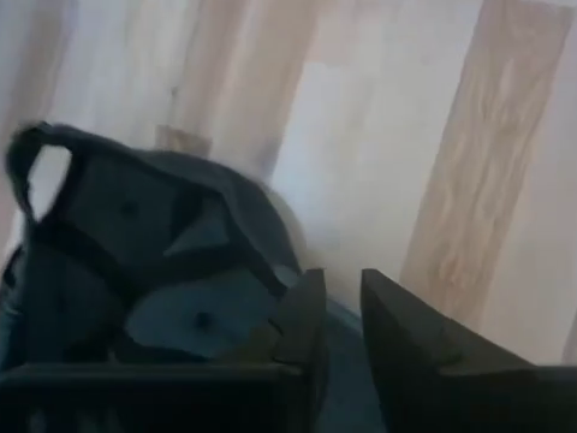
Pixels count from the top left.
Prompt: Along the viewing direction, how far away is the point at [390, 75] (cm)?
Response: 21.8

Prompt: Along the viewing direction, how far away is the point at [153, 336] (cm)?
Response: 21.5

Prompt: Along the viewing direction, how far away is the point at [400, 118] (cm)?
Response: 21.5

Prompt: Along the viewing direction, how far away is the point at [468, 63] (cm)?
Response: 20.7

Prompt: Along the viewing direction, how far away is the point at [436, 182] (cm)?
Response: 21.0

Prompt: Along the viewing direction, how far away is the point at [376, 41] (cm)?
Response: 22.0

